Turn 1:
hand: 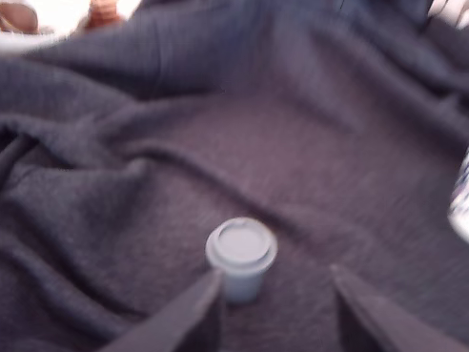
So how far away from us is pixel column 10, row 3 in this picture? 46.5 cm.
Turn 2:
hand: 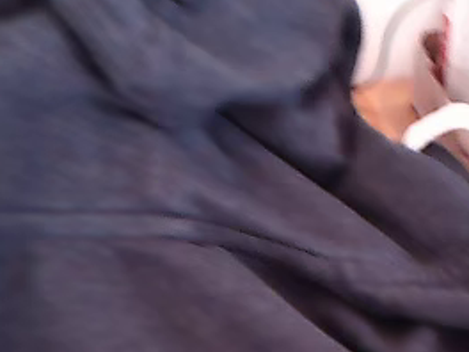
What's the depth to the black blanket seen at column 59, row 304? 37.8 cm.
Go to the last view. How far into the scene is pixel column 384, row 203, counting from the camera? 43.6 cm.
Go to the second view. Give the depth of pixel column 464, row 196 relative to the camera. 42.3 cm.
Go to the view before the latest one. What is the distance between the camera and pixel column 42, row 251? 25.1 cm.
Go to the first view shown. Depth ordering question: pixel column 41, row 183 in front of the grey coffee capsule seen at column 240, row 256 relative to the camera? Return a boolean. False
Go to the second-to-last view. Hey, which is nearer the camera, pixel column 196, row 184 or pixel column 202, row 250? Pixel column 202, row 250.
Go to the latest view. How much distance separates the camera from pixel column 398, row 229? 42.9 cm.
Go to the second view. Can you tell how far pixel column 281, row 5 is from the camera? 41.7 cm.
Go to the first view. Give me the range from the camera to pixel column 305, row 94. 41.2 cm.
